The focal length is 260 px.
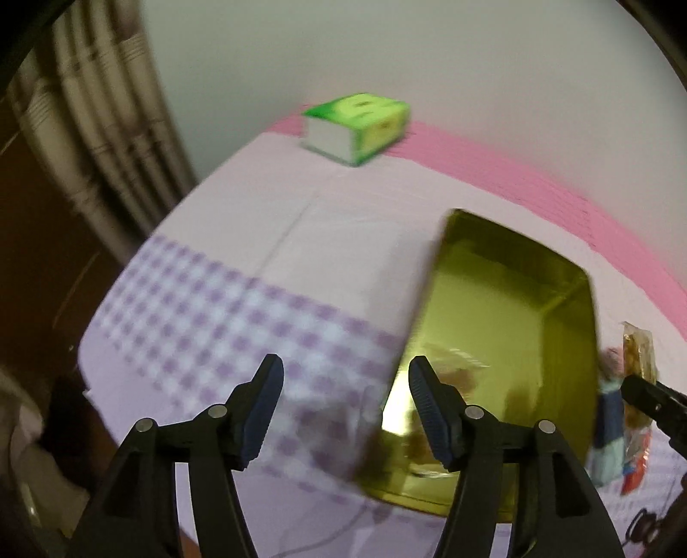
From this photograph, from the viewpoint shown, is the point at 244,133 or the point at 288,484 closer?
the point at 288,484

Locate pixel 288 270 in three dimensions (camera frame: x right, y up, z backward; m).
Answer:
(-0.052, 0.019, -0.240)

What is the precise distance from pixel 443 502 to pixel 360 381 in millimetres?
123

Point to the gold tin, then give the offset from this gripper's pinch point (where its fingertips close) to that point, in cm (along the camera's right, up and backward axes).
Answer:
(506, 309), offset (15.7, 1.7, -9.2)

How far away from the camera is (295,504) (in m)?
0.14

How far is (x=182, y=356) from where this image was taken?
0.20 metres

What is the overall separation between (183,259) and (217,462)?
0.834ft

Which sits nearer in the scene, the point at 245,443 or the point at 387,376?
the point at 245,443

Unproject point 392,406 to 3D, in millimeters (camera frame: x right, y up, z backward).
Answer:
(35, -86, -182)

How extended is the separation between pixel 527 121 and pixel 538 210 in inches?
6.57

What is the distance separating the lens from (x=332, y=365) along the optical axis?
0.20 meters

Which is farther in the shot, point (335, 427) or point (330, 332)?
point (330, 332)

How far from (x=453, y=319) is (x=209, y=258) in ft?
0.80

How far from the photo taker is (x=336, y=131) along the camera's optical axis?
29.4 cm

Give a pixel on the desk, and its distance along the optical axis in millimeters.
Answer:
(241, 309), 220 millimeters

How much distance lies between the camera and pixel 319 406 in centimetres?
18.0

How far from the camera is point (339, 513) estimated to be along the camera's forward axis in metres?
0.14

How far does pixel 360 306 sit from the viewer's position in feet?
0.73

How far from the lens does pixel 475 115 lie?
337mm
